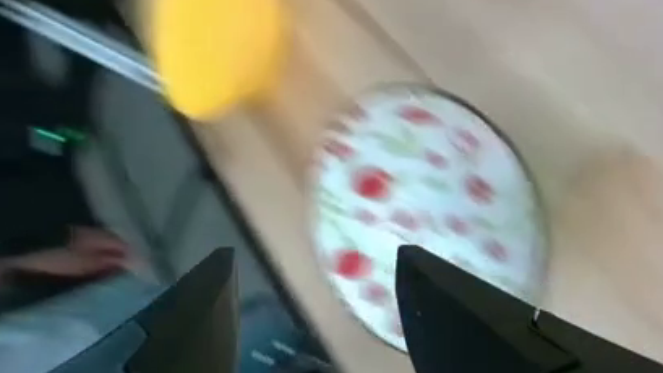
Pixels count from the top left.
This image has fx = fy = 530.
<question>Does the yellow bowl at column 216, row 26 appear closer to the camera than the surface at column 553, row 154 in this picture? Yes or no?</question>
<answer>No.</answer>
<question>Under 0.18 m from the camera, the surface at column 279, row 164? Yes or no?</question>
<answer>No.</answer>
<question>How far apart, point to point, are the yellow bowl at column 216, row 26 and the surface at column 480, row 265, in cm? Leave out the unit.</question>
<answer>23.1</answer>
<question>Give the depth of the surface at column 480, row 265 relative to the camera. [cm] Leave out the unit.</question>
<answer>26.7</answer>
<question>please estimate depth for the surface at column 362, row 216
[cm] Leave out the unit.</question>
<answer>28.0</answer>
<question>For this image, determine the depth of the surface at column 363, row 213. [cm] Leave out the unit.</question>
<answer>28.0</answer>
